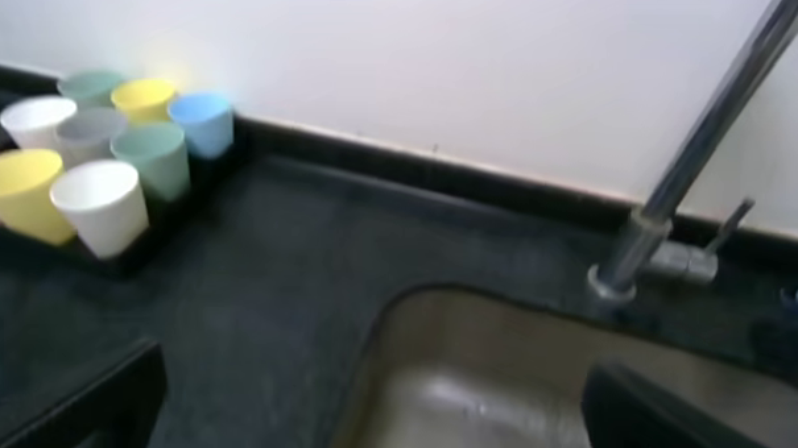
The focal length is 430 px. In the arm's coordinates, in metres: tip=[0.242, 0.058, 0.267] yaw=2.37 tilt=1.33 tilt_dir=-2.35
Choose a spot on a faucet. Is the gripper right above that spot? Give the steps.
Faucet: pixel (644, 252)
Where the gripper would land: below the picture
Gap right in the picture ≈ 0.253 m
Gap up in the picture ≈ 0.235 m
Picture right, in the arm's axes = (cos(yaw), sin(yaw)) = (cos(2.37), sin(2.37)) = (-0.717, 0.697)
Picture up, in the arm's axes = (-sin(yaw), cos(yaw)) = (-0.697, -0.717)
Move = gap right · picture right + gap up · picture up = 0.253 · (-0.717, 0.697) + 0.235 · (-0.697, -0.717) = (-0.345, 0.008) m
Goal = tip + move = (0.242, 0.058) + (-0.345, 0.008) = (-0.103, 0.066) m
Distance to move = √((-0.345)² + 0.008²) = 0.345 m
Lined up (within 0.02 m)? 0.345 ≥ 0.02, so no
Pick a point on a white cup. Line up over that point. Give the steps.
White cup: pixel (95, 193)
Where the gripper would land: below the picture
Gap right in the picture ≈ -0.268 m
Gap up in the picture ≈ 0.270 m
Picture right, in the arm's axes = (cos(yaw), sin(yaw)) = (cos(2.37), sin(2.37)) = (-0.717, 0.697)
Picture up, in the arm's axes = (-sin(yaw), cos(yaw)) = (-0.697, -0.717)
Move = gap right · picture right + gap up · picture up = -0.268 · (-0.717, 0.697) + 0.270 · (-0.697, -0.717) = (0.004, -0.380) m
Goal = tip + move = (0.242, 0.058) + (0.004, -0.380) = (0.246, -0.322) m
Distance to move = √(0.004² + (-0.380)²) = 0.380 m
Lined up before the move (within 0.02 m)? 0.380 ≥ 0.02, so no
